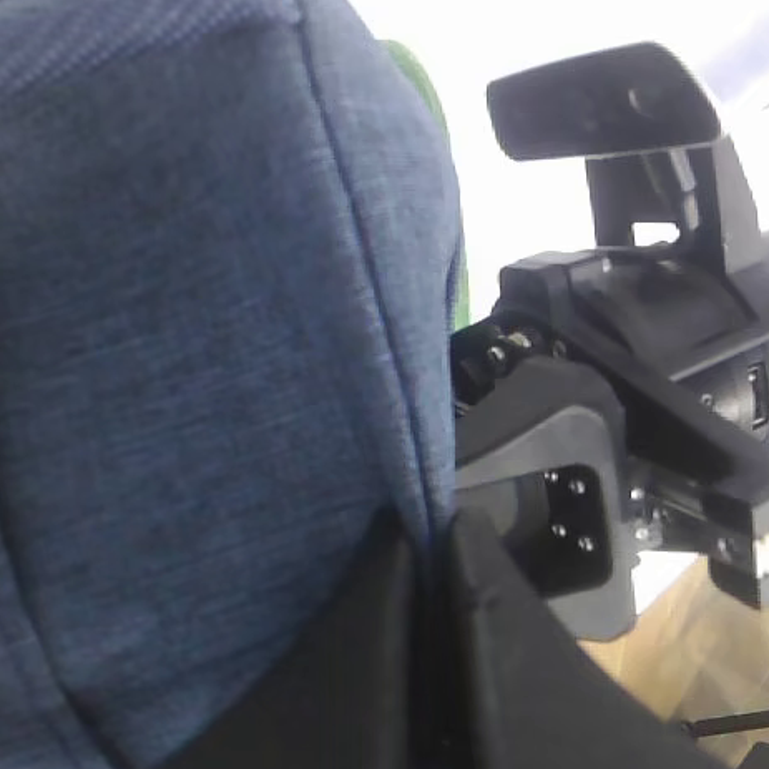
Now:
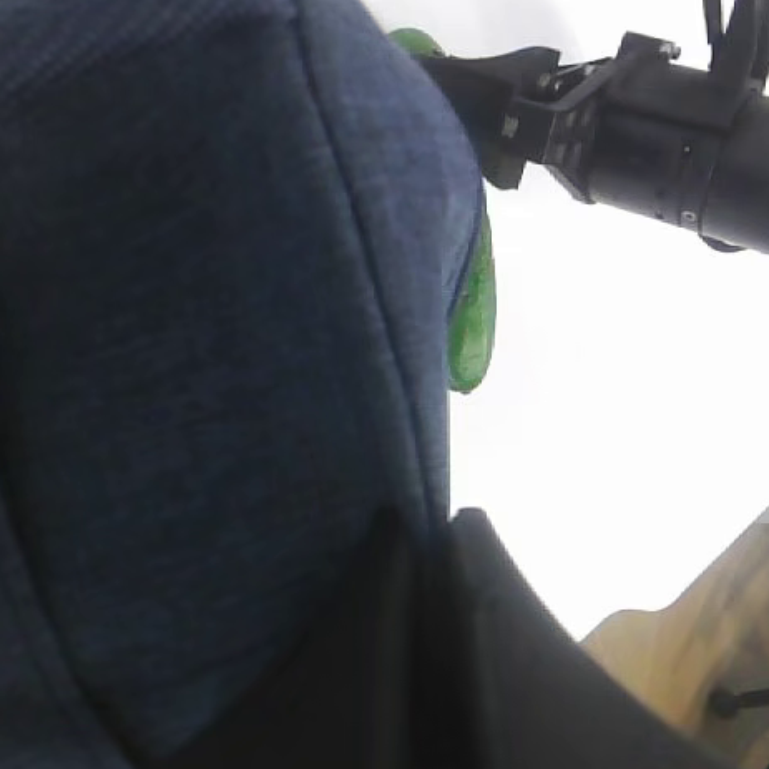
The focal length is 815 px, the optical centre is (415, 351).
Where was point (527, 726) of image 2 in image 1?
on the gripper
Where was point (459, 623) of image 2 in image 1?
on the gripper
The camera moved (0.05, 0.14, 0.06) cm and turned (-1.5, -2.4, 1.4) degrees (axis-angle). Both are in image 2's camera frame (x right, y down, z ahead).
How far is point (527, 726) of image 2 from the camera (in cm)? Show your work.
In image 1: it moves with the camera, so can't triangulate
Estimated depth: about 6.7 cm
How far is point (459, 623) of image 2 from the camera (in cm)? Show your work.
In image 1: it moves with the camera, so can't triangulate
Estimated depth: about 8.7 cm
